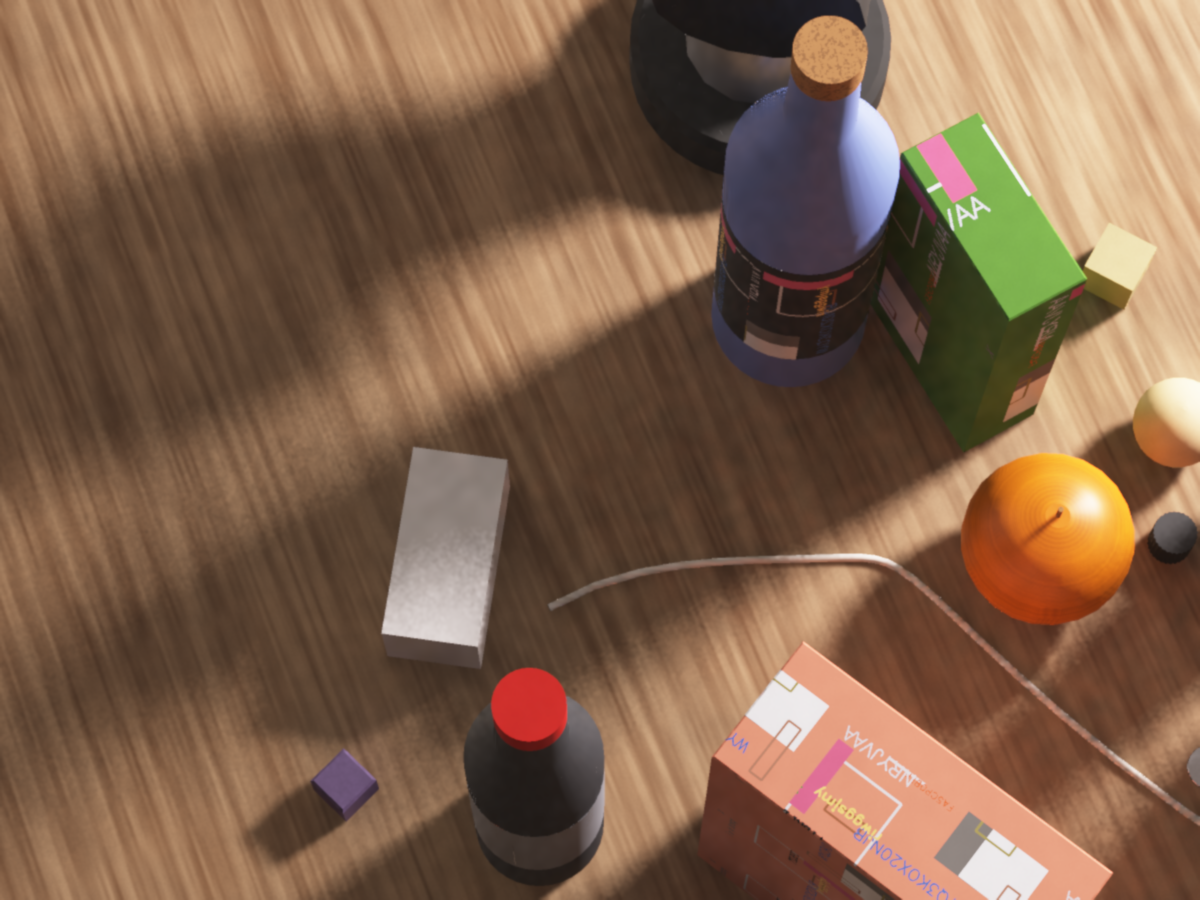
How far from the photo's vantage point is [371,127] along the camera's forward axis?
5.275 ft

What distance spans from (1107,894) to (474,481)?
0.351 meters

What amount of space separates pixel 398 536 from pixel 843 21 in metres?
0.351

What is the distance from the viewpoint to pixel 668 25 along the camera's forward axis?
62.47 inches

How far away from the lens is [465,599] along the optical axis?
1488mm

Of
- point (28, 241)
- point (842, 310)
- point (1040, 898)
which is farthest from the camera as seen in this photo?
point (28, 241)

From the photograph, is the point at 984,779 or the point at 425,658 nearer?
the point at 984,779

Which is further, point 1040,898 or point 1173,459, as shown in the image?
point 1173,459

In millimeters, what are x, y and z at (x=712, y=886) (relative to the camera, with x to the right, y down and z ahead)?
(52, 202, 1488)

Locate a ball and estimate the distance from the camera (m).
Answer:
[1170, 422], 1.516 m

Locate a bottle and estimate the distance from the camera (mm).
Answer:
(535, 780), 1329 mm

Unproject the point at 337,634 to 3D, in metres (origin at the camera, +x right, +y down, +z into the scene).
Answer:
(-0.125, 0.088, 1.526)

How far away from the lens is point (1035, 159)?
5.257ft

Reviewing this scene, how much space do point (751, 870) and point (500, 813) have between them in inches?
5.49

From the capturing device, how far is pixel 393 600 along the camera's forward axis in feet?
4.881

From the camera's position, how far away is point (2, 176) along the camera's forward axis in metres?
1.600

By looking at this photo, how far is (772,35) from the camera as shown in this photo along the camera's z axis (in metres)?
1.462

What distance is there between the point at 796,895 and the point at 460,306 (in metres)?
0.350

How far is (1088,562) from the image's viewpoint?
4.811 ft
